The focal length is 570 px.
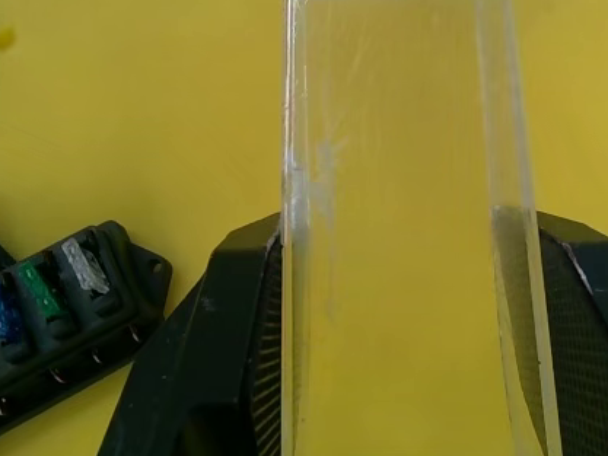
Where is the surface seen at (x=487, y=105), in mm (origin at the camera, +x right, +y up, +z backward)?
(33, 22, -97)

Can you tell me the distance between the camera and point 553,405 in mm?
76

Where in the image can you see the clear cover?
(392, 124)

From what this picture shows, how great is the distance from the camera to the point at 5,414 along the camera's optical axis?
189 mm

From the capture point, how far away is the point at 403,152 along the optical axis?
0.310 ft

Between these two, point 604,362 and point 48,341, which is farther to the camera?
point 48,341

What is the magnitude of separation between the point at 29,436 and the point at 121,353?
0.144 ft

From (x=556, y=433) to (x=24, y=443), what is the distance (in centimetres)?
18.6

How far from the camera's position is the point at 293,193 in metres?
0.09

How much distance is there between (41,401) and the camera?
0.634ft

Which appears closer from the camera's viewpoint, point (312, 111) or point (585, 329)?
point (585, 329)

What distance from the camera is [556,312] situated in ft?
0.25

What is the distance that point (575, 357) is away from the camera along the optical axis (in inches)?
2.77

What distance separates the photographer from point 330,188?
94 millimetres

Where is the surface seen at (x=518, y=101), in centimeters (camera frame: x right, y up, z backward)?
(3.5, 2.1, -9.0)

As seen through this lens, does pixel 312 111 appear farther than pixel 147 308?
No

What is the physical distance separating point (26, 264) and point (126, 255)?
3.0 centimetres
